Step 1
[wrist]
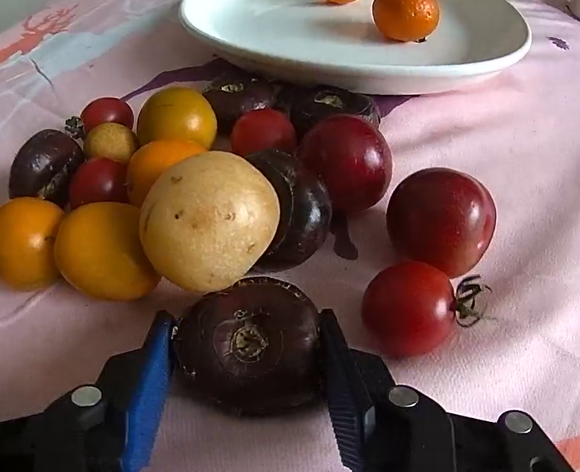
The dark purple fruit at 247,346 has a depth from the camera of 0.108 metres.
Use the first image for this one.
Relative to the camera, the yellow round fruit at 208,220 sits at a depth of 0.103 metres.
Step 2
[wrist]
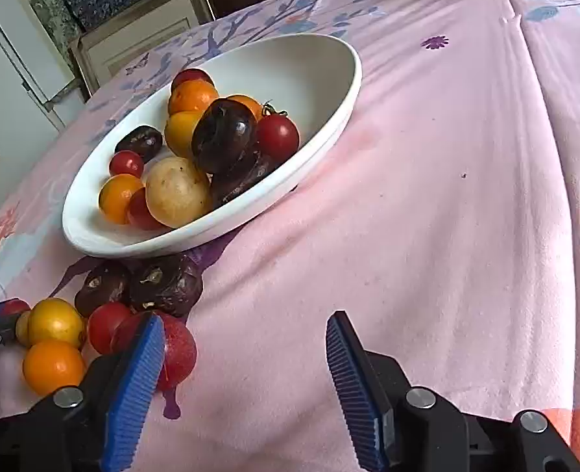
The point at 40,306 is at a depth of 0.206 metres.
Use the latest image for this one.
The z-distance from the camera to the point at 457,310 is 0.146 metres.
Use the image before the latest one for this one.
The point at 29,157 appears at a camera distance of 0.140 metres.
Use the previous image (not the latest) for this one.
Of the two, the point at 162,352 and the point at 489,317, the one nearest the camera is the point at 162,352.
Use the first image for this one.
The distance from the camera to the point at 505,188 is 0.174 metres.
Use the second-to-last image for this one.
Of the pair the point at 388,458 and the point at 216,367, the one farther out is the point at 216,367.
